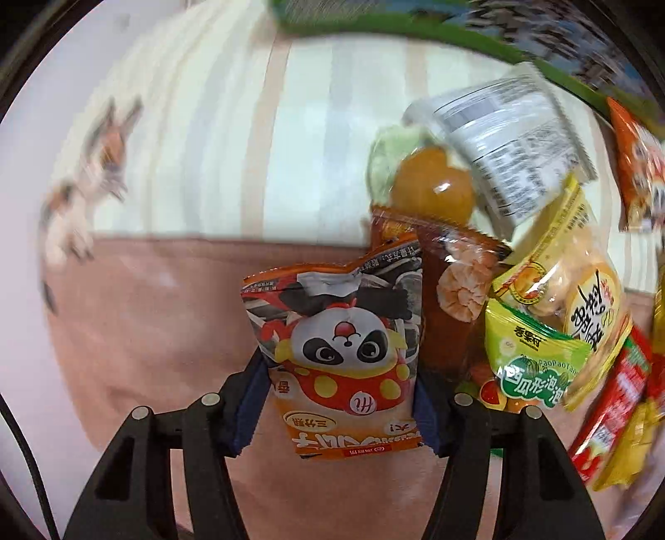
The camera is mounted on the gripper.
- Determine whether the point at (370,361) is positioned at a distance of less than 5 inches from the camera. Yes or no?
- yes
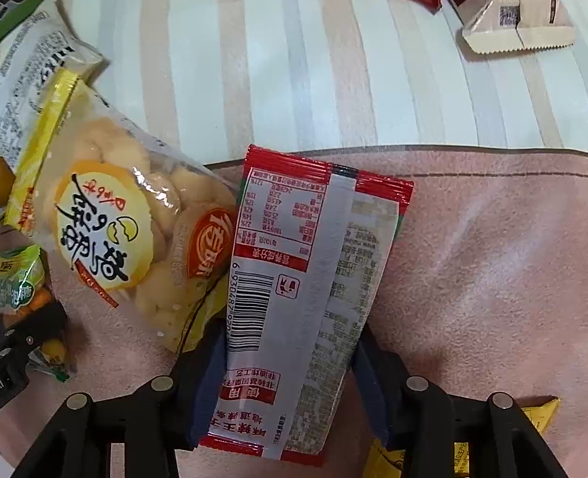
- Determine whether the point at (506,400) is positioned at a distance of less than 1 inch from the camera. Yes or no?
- no
